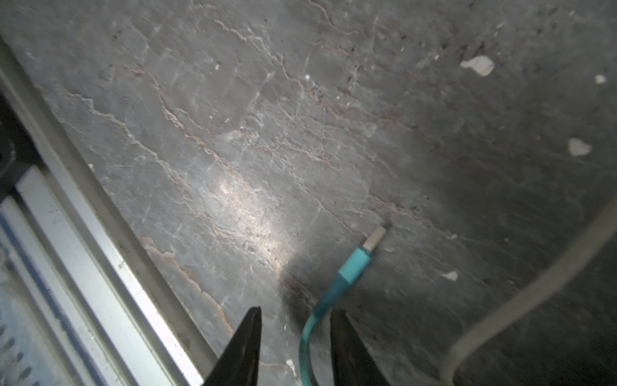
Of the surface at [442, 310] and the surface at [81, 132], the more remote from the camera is the surface at [81, 132].
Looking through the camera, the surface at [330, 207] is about eleven centimetres away.
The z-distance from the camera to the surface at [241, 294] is twelve centimetres.
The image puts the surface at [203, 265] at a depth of twelve centimetres.
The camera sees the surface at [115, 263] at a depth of thirteen centimetres.
